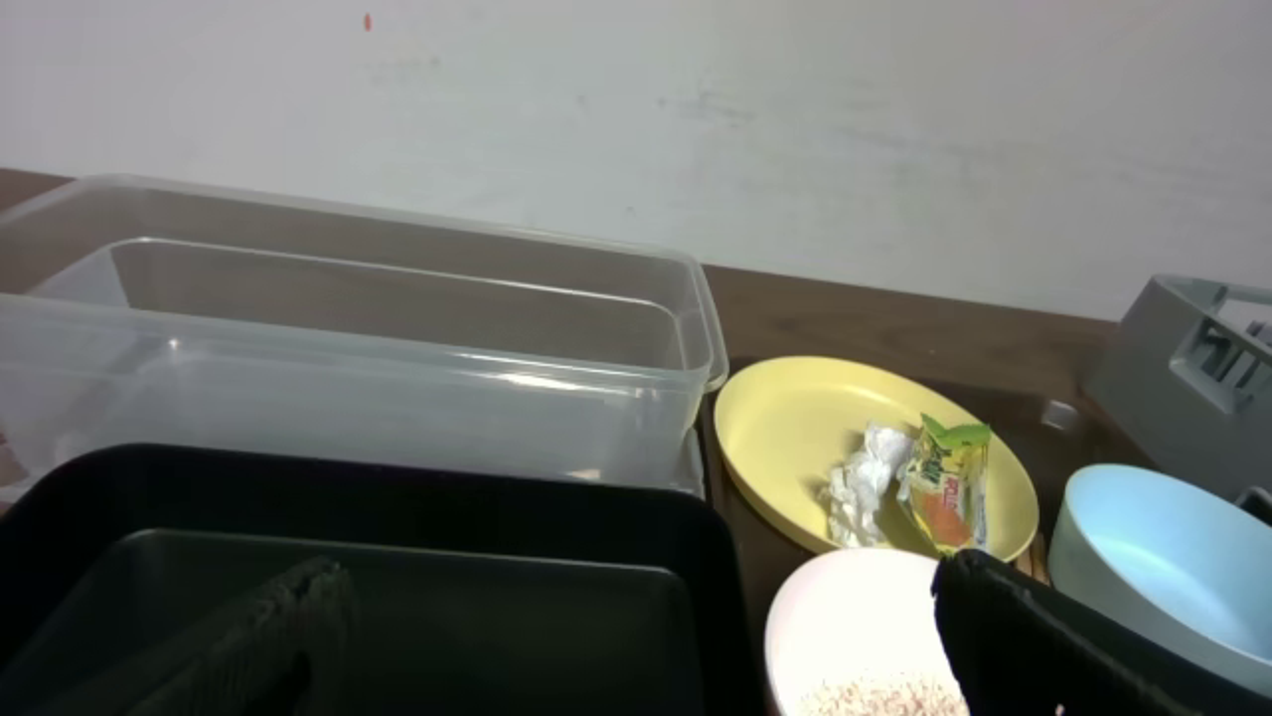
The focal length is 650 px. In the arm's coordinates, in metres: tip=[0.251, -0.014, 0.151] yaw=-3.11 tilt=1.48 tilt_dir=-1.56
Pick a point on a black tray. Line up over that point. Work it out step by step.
Black tray: at (549, 593)
Where the gripper would land: below the picture
Error right in the picture ≈ -0.011 m
Error up in the picture ≈ 0.122 m
Picture right, in the arm's axes = (cos(yaw), sin(yaw)) = (cos(-3.11), sin(-3.11)) = (-1.000, -0.032)
Picture up, in the arm's axes = (-sin(yaw), cos(yaw)) = (0.032, -1.000)
Move = error right × picture right + error up × picture up = -0.011 × (-1.000, -0.032) + 0.122 × (0.032, -1.000) = (0.015, -0.122) m
New position = tip + move = (0.251, -0.014) + (0.015, -0.122) = (0.266, -0.136) m
Length of the move = √(0.015² + (-0.122)²) = 0.123 m
Lined up before the move (within 0.02 m)? 0.123 ≥ 0.02, so no
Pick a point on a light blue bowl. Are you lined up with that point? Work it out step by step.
Light blue bowl: at (1159, 559)
Where the gripper would land: below the picture
Error right in the picture ≈ 0.313 m
Error up in the picture ≈ 0.175 m
Picture right, in the arm's axes = (cos(yaw), sin(yaw)) = (cos(-3.11), sin(-3.11)) = (-1.000, -0.032)
Picture up, in the arm's axes = (-sin(yaw), cos(yaw)) = (0.032, -1.000)
Move = error right × picture right + error up × picture up = 0.313 × (-1.000, -0.032) + 0.175 × (0.032, -1.000) = (-0.307, -0.185) m
New position = tip + move = (0.251, -0.014) + (-0.307, -0.185) = (-0.056, -0.199) m
Length of the move = √((-0.307)² + (-0.185)²) = 0.358 m
Lined up (within 0.02 m)? 0.358 ≥ 0.02, so no
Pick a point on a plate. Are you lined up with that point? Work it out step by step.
Plate: at (797, 406)
Where the gripper would land: below the picture
Error right in the picture ≈ 0.131 m
Error up in the picture ≈ 0.279 m
Picture right, in the arm's axes = (cos(yaw), sin(yaw)) = (cos(-3.11), sin(-3.11)) = (-1.000, -0.032)
Picture up, in the arm's axes = (-sin(yaw), cos(yaw)) = (0.032, -1.000)
Move = error right × picture right + error up × picture up = 0.131 × (-1.000, -0.032) + 0.279 × (0.032, -1.000) = (-0.122, -0.283) m
New position = tip + move = (0.251, -0.014) + (-0.122, -0.283) = (0.129, -0.297) m
Length of the move = √((-0.122)² + (-0.283)²) = 0.308 m
Lined up (within 0.02 m)? 0.308 ≥ 0.02, so no
